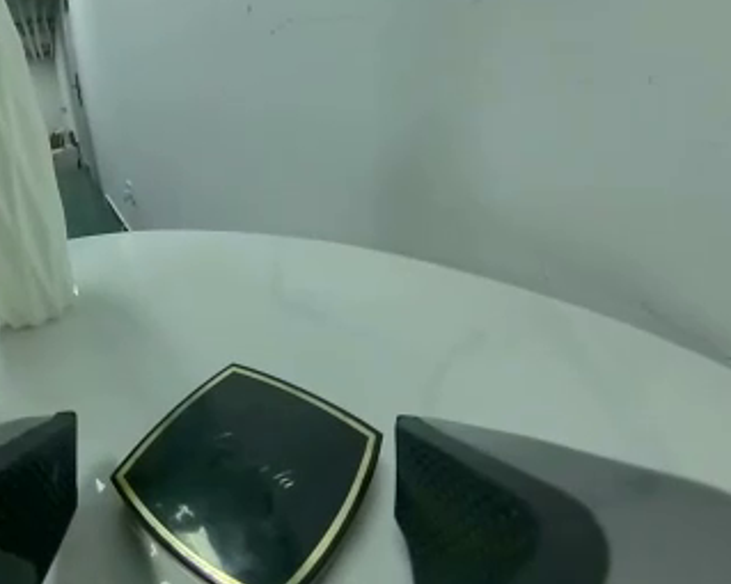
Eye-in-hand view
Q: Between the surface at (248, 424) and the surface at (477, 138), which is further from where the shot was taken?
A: The surface at (477, 138).
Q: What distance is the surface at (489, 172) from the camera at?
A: 28.0 centimeters.
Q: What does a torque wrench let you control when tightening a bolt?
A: How much turning force is applied
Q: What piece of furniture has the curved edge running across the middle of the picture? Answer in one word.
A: Table
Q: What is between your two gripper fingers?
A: A black square case with gold trim
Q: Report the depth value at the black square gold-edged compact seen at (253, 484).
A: 10.2 centimeters.
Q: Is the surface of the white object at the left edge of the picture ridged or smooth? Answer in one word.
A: Ridged
